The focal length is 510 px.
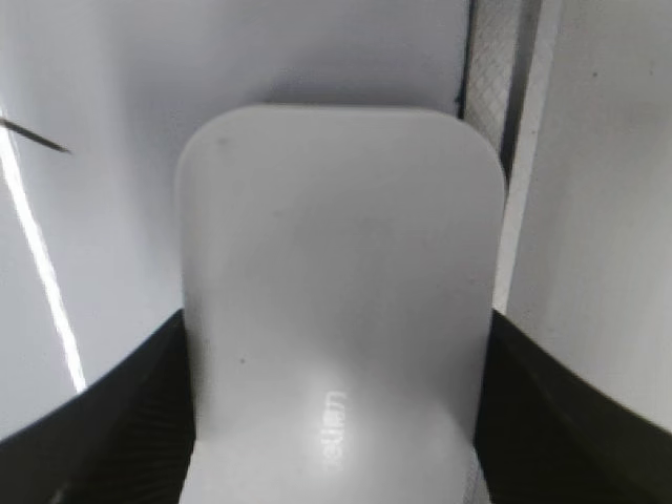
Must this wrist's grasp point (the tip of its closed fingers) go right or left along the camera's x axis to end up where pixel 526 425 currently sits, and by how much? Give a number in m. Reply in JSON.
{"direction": "right", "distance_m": 0.031}

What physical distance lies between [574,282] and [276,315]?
0.320 ft

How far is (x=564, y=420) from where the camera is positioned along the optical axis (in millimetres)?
74

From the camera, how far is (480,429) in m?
0.106

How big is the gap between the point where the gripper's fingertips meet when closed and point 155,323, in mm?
63

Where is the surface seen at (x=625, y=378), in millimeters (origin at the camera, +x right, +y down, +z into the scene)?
(95, 48, 172)

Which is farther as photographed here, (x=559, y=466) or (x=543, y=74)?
(x=543, y=74)

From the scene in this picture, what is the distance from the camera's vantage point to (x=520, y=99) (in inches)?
4.91

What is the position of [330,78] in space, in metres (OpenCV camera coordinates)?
(-0.002, -0.037, 0.123)

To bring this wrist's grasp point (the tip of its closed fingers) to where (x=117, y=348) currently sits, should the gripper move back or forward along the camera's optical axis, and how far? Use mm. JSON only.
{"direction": "forward", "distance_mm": 38}

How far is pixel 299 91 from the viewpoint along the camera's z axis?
12.5cm

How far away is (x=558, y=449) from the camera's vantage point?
0.072 metres

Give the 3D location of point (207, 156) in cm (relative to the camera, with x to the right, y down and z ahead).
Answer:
(-2.5, -1.4, 9.8)

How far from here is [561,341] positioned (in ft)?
0.539

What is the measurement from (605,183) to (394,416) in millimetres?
86

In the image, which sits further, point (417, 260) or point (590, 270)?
point (590, 270)

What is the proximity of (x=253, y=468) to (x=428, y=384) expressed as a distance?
0.142 feet

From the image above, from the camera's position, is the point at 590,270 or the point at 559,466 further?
the point at 590,270

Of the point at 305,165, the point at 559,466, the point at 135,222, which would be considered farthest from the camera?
the point at 135,222

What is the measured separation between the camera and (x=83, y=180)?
0.448 ft

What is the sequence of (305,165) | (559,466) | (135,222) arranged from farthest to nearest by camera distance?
(135,222) → (305,165) → (559,466)

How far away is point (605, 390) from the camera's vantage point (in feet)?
0.570

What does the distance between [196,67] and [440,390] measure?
0.092 metres

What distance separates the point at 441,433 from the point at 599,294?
0.077 meters

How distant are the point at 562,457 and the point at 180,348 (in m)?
0.068

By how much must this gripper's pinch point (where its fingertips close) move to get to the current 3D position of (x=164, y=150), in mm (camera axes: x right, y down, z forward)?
(-43, -46, 11)

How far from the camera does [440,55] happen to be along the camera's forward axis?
0.395 feet
